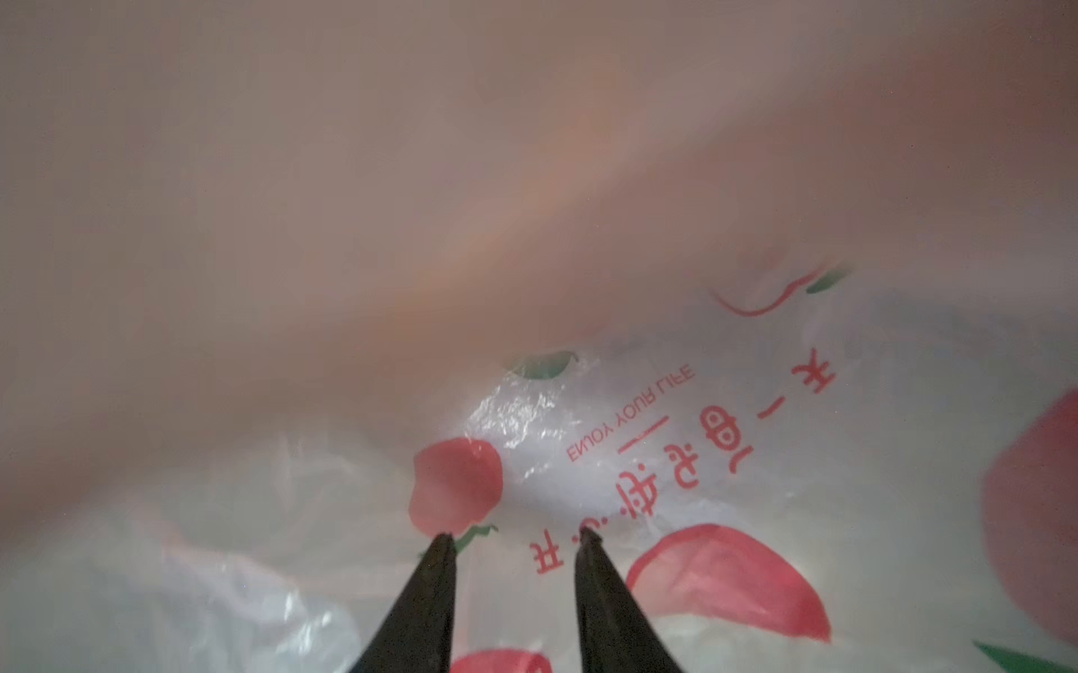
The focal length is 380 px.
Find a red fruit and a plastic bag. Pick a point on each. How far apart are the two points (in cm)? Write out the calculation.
Red fruit: pixel (709, 573), depth ≈ 15.8 cm
Plastic bag: pixel (776, 442), depth ≈ 15.0 cm
Difference across the image ≈ 5.8 cm
Depth difference = 15.8 - 15.0 = 0.8 cm
Distance = √(difference across the image² + depth difference²) = √(5.8² + 0.8²) = 5.9 cm
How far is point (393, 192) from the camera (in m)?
0.22
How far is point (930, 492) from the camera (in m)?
0.13
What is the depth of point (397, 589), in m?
0.21
